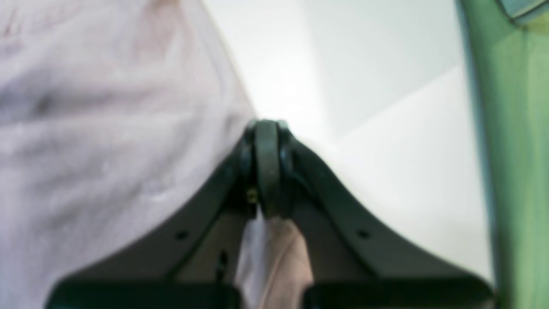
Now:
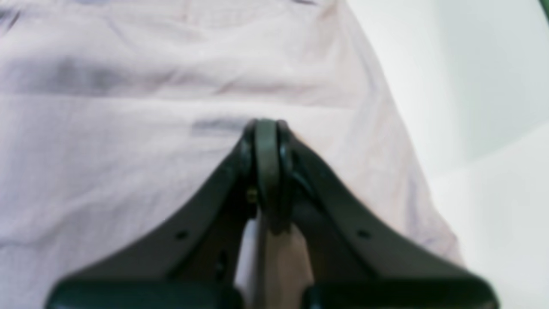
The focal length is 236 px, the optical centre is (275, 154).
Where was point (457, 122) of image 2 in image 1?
[330, 117]
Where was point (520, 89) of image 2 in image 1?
[387, 77]
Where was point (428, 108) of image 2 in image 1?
[301, 107]
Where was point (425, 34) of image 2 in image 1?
[296, 32]
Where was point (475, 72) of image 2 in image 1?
[345, 66]
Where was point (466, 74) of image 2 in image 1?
[337, 69]
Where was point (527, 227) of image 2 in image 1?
[396, 203]
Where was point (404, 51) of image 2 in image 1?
[275, 52]
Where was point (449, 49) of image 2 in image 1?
[320, 45]
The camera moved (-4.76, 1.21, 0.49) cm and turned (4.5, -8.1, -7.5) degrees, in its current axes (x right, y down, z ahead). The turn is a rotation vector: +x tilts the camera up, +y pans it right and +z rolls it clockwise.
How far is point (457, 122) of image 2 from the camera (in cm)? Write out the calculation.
Match in image 1: (330, 117)
Lens distortion: small
With the camera's turn undone = (330, 117) rotated by (-4.5, 8.1, 7.5) degrees = (369, 145)
Disparity in x = 369 − 457 = -88 px
Pixels from centre = 369 − 275 = 94 px
Depth = (focal length × move right − pixels from centre × move ahead) / disparity = (236 × (-4.76) − 94 × 0.49) / (-88) = (-1123.36 − 46.06) / (-88) = -1169.42 / (-88) = 13.3 cm
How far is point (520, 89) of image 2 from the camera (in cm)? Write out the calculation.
Match in image 1: (387, 77)
Lens distortion: small
With the camera's turn undone = (387, 77) rotated by (-4.5, 8.1, 7.5) degrees = (437, 110)
Disparity in x = 437 − 520 = -83 px
Pixels from centre = 437 − 275 = 162 px
Depth = (focal length × move right − pixels from centre × move ahead) / disparity = (236 × (-4.76) − 162 × 0.49) / (-83) = (-1123.36 − 79.38) / (-83) = -1202.74 / (-83) = 14.5 cm
